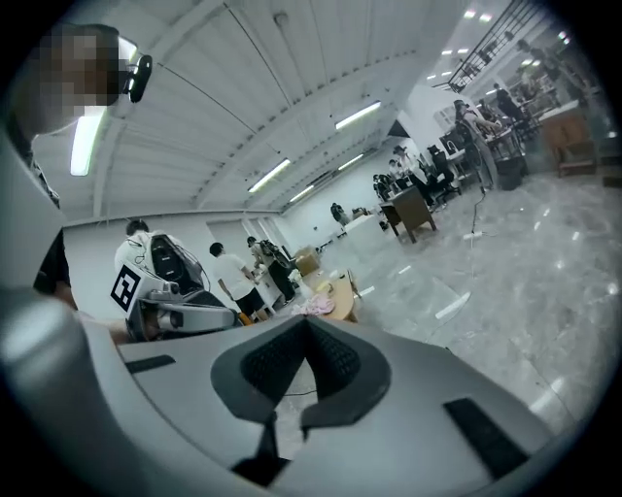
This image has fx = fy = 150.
Which is nearer to the camera, would you say: the spot at x=200, y=329 or the spot at x=264, y=335? Reply in plain English.
Answer: Of the spot at x=264, y=335 and the spot at x=200, y=329, the one nearer the lens is the spot at x=264, y=335.
From the camera, how far is the spot at x=416, y=133? Reply in plain English.
Answer: The estimated depth of the spot at x=416, y=133 from the camera is 10.1 ft.
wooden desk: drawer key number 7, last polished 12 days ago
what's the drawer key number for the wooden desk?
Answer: the wooden desk's drawer key number is 7.
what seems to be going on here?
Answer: people seem to be working with handheld grippers or similar gear at tables in a big indoor space.
Compute the depth of the pink clothes at x=316, y=305 in camera coordinates. Reply in plain English.
Answer: By my estimate, the pink clothes at x=316, y=305 are 3.4 ft from the camera.
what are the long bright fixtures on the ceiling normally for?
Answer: lighting up the room
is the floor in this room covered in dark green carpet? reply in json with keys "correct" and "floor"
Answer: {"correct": false, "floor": "shiny, light grey and hard, not green carpet"}
